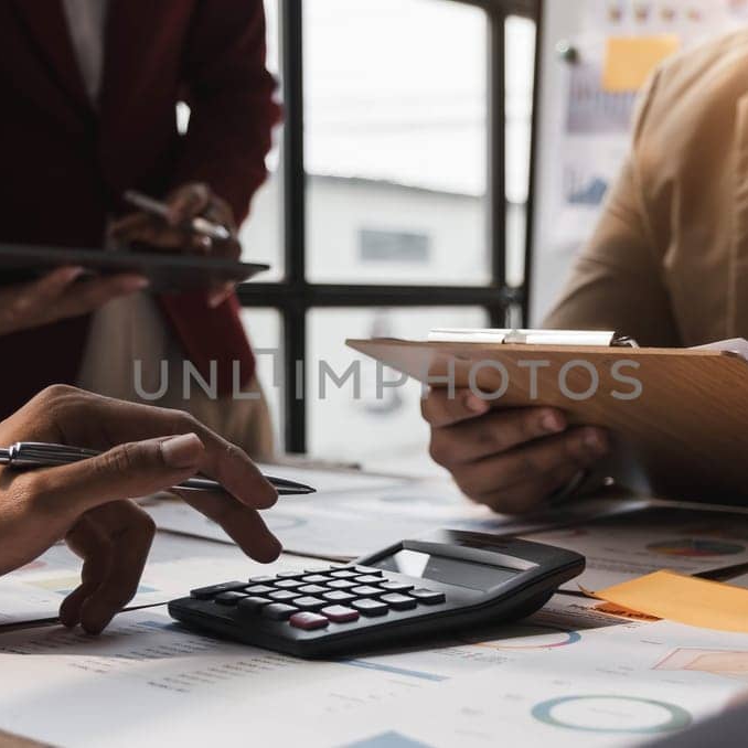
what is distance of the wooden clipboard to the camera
77.5 cm

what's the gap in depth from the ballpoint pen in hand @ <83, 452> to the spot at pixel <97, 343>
63.8 cm

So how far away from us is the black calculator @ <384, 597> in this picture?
60.2 cm

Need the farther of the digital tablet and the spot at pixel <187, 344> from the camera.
the spot at pixel <187, 344>

